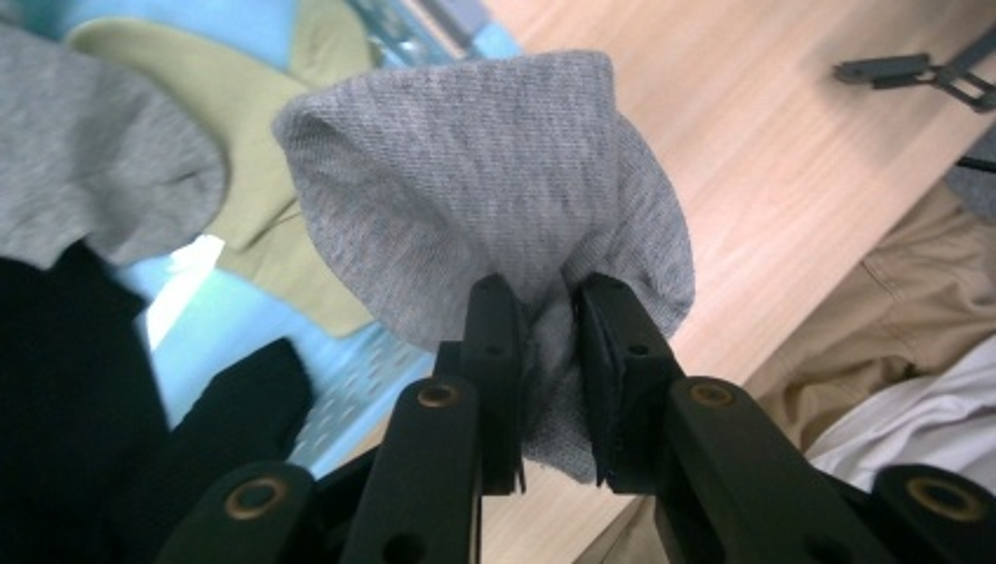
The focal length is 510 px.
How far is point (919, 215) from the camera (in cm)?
39.3
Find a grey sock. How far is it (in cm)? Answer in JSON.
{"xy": [111, 168], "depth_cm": 20.9}
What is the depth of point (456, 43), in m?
0.172
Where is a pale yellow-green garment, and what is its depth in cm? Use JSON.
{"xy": [233, 92], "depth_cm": 21.8}
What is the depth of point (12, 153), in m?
0.183
